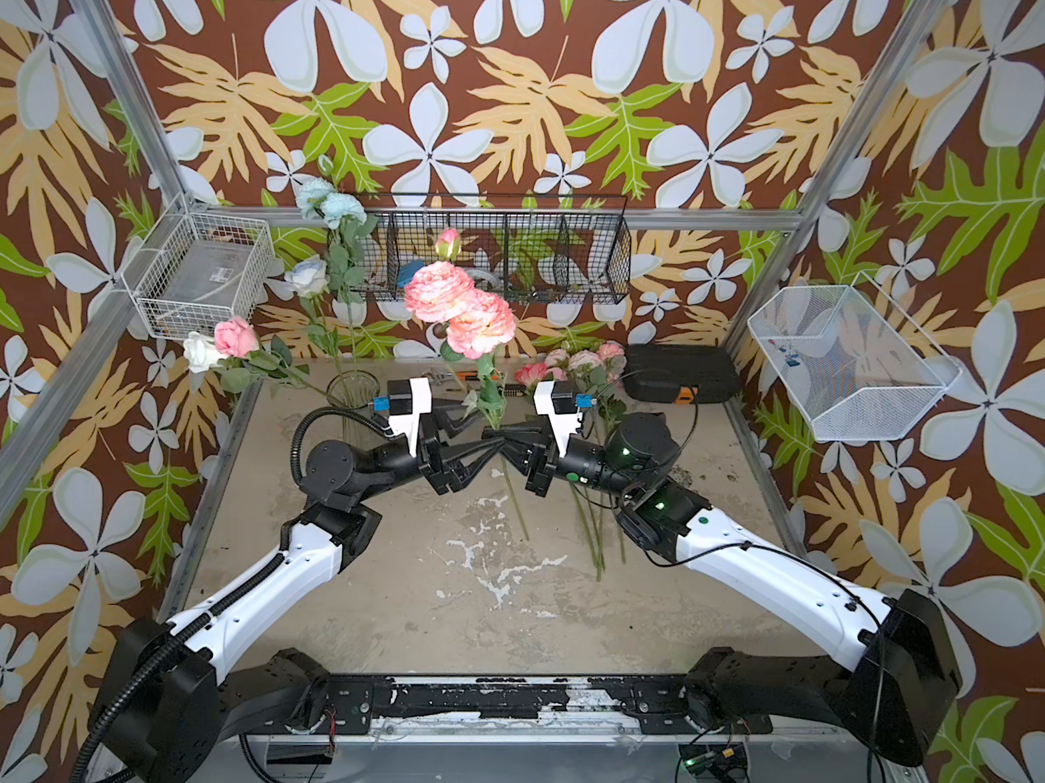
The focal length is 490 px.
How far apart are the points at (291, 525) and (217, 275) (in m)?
0.54
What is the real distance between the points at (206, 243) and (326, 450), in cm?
66.5
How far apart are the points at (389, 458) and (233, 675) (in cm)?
29.8
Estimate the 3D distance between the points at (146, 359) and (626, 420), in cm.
80.1
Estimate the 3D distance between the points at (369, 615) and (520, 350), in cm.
72.3
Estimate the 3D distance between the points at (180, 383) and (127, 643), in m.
0.65
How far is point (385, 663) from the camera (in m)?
0.80
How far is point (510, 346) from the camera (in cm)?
124.0
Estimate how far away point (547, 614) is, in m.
0.85
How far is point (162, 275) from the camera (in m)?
0.84
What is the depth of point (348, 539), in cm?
56.6
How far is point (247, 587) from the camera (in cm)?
48.1
